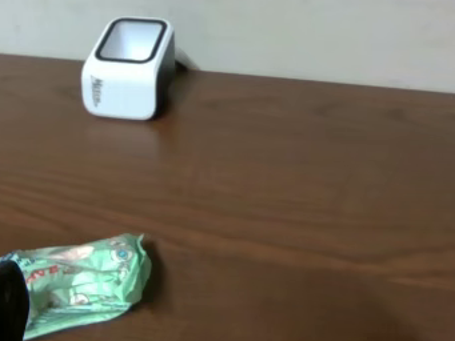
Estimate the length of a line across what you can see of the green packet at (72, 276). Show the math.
True size: about 4.9 cm
Endpoints: (65, 246), (84, 324)
Apparent size = sqrt((84 - 65)^2 + (324 - 246)^2) = 80 px
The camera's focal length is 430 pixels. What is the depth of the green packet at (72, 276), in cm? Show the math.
Depth = focal length * true size / apparent size = 430 * 4.9 / 80 = 26.3 cm
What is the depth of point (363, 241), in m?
0.344
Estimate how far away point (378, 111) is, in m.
0.537
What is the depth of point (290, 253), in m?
0.331
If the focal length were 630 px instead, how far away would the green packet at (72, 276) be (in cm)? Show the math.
Depth = focal length * true size / apparent size = 630 * 4.9 / 80 = 38.6 cm
